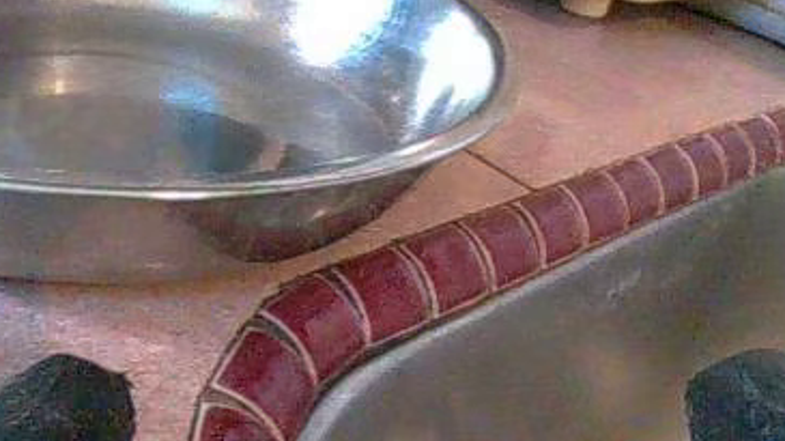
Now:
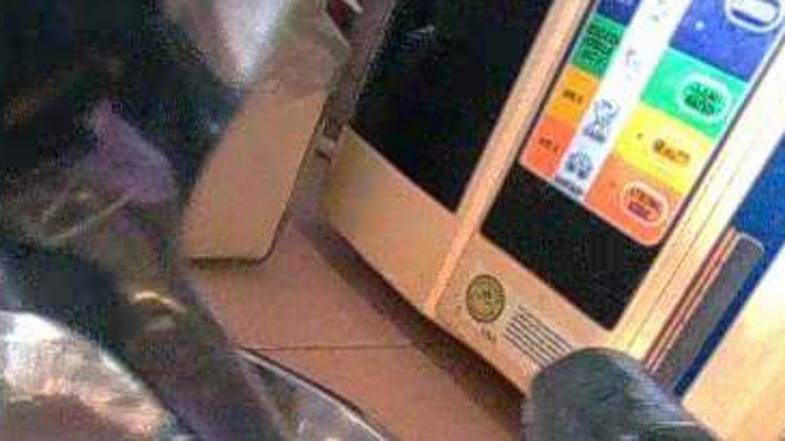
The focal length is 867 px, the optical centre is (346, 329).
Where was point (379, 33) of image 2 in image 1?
out of view
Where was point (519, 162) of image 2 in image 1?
out of view
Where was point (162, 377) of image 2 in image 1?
moved
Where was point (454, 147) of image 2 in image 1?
out of view
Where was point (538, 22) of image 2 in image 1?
out of view
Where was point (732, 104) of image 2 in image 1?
out of view
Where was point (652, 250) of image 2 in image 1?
out of view
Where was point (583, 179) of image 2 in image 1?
out of view
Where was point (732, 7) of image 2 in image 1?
out of view
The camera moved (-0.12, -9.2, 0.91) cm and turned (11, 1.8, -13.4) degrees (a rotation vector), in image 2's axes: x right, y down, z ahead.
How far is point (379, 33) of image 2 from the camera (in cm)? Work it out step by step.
In image 1: out of view, so can't triangulate
Depth ≈ 39.1 cm
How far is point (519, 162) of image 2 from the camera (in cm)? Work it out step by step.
In image 1: out of view, so can't triangulate
Depth ≈ 32.9 cm
